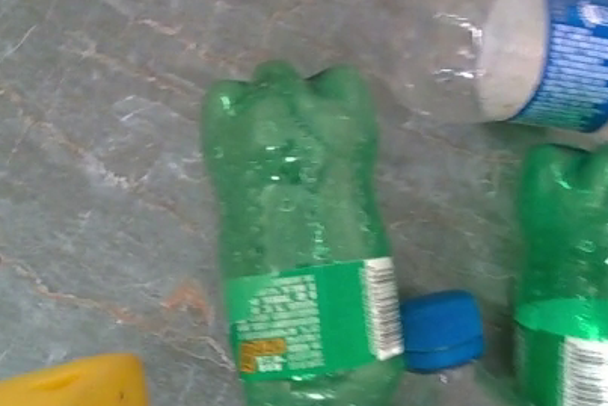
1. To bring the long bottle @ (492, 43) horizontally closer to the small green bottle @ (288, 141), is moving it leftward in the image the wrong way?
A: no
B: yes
A
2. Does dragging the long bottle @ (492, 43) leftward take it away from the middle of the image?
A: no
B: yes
A
